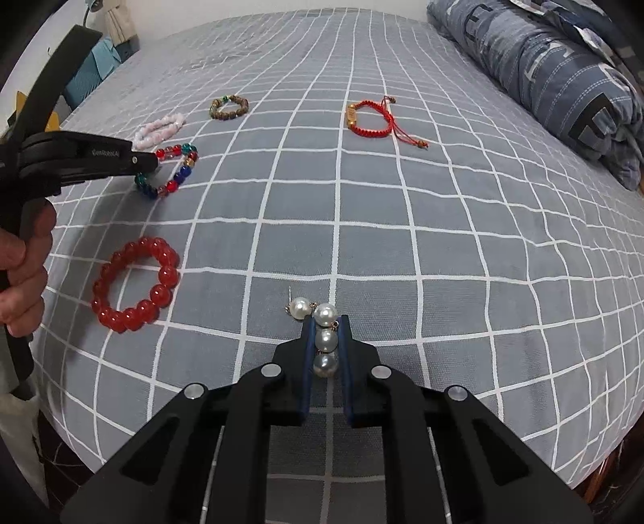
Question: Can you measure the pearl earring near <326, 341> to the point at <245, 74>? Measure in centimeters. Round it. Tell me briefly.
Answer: 44 cm

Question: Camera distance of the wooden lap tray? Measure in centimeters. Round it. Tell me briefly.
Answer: I can't see the wooden lap tray here.

